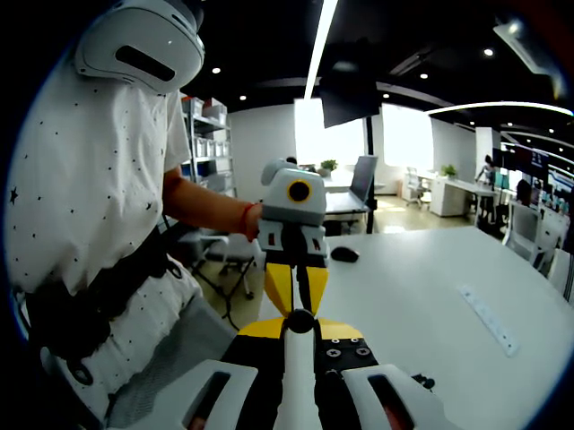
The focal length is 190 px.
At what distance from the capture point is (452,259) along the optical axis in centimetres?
54.1

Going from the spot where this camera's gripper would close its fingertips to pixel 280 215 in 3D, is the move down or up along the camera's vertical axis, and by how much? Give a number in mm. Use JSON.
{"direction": "up", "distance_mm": 77}

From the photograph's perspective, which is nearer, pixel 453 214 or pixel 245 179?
pixel 453 214

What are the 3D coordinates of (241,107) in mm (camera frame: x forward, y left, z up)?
(3798, 1312, 2938)

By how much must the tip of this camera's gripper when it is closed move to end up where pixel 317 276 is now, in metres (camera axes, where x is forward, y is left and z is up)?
(0.053, -0.016, 0.015)

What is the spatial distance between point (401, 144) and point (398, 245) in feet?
15.12

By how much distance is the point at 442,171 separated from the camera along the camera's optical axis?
3.19 m

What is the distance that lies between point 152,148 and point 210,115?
2.80 m

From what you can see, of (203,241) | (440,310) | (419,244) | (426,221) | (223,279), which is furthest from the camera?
(426,221)

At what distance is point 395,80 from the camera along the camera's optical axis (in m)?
2.62

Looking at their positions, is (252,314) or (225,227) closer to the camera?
(225,227)

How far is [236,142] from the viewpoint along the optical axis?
408.4 centimetres

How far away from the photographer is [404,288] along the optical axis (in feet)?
1.51

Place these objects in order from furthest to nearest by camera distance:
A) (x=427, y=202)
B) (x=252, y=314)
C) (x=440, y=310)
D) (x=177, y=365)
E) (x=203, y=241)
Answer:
(x=427, y=202) → (x=203, y=241) → (x=252, y=314) → (x=440, y=310) → (x=177, y=365)

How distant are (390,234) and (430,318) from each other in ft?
1.67

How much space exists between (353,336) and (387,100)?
537.6 centimetres

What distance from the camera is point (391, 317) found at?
0.37 metres

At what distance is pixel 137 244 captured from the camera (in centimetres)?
16.3

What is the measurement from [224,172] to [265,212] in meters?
3.03

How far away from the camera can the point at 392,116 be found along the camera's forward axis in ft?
12.41

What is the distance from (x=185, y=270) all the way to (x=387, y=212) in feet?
12.04

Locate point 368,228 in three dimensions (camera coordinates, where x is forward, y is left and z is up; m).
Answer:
(0.975, -0.390, -0.004)

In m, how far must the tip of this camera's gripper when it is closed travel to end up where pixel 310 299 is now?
0.03

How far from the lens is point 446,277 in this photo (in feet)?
1.51

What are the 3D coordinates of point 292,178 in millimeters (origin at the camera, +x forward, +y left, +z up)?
(211, 3, 56)

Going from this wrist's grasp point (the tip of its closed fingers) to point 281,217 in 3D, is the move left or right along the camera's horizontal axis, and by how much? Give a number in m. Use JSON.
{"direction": "left", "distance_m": 0.022}

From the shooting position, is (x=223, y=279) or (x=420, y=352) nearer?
(x=420, y=352)
